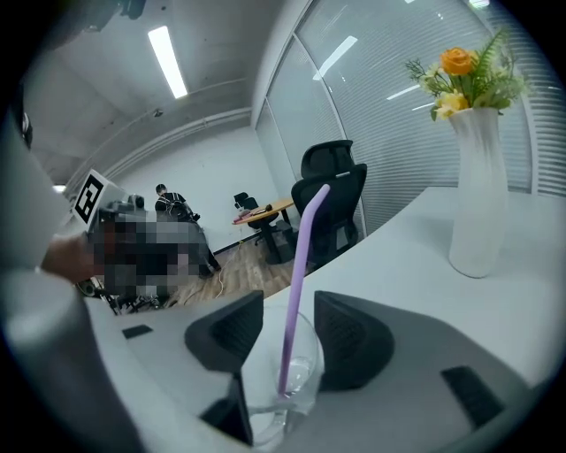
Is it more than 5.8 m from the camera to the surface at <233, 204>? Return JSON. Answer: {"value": false}
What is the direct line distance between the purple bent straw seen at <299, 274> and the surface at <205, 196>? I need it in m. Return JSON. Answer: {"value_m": 3.24}
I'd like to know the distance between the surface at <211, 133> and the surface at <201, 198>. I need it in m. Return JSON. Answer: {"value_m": 1.53}
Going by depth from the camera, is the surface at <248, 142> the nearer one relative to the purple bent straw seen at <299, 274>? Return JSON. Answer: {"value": false}
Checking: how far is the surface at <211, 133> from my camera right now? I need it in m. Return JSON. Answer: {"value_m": 2.45}
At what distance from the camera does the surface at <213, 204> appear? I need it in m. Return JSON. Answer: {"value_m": 2.78}
